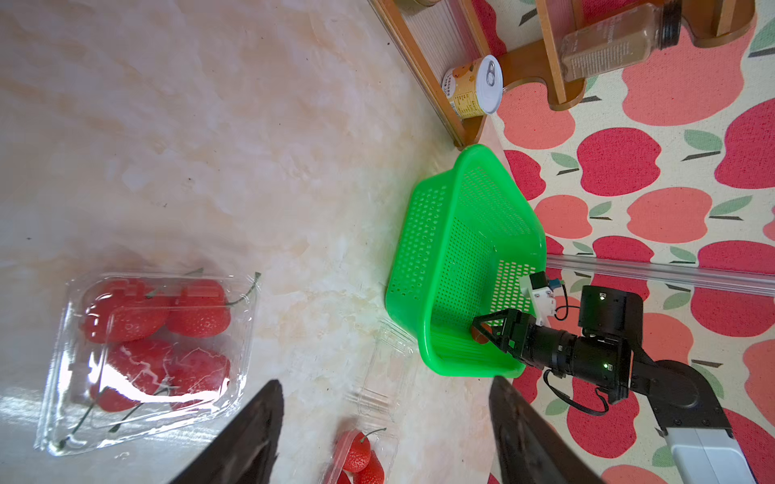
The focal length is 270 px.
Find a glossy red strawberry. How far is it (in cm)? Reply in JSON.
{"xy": [200, 368], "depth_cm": 19.0}
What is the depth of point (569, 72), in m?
0.354
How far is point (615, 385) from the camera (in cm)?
31.8
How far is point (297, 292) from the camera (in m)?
0.280
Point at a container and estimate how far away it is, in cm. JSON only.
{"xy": [472, 243], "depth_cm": 51.9}
